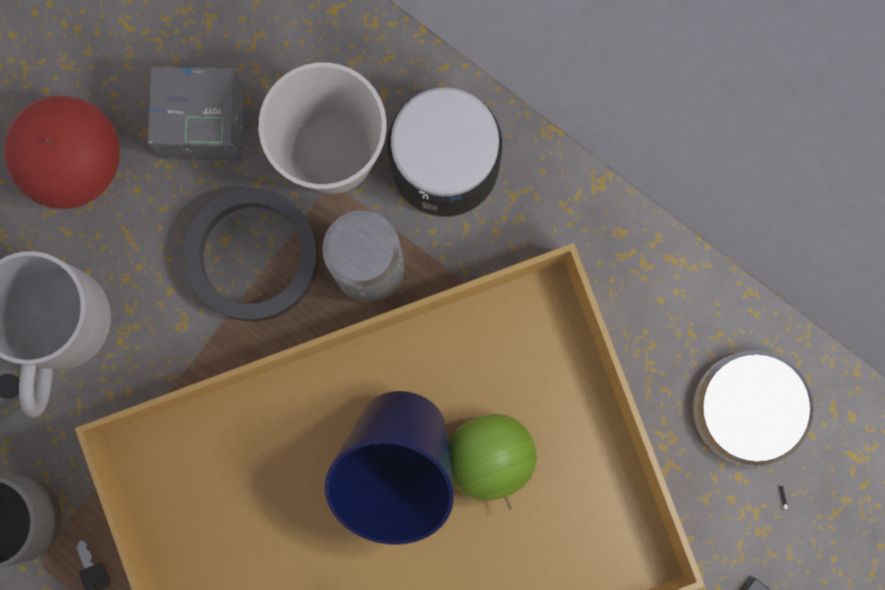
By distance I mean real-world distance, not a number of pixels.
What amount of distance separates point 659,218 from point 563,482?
21.4 cm

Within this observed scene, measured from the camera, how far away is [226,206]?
1343mm

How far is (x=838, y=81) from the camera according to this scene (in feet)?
6.61

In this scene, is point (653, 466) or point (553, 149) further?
point (553, 149)

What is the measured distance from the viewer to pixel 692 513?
1.35 meters

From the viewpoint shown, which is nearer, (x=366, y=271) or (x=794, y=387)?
(x=366, y=271)

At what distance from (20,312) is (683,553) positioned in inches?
20.68

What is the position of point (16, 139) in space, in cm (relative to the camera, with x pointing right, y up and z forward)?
(-30.9, 11.3, 130.2)

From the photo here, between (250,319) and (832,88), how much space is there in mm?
927

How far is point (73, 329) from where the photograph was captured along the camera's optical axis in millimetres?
1356

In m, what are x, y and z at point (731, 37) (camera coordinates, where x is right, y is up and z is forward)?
(0.325, 0.290, 2.020)

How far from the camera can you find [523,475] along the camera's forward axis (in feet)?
4.24

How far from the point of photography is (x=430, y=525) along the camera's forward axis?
4.170 ft

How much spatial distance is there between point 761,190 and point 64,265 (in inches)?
38.18

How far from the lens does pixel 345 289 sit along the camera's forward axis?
1.29 metres

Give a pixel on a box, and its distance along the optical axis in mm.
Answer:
(195, 113), 1306 mm

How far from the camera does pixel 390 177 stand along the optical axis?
4.493ft

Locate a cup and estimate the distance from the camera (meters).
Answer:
(393, 475), 1.324 meters

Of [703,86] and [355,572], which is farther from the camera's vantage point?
[703,86]
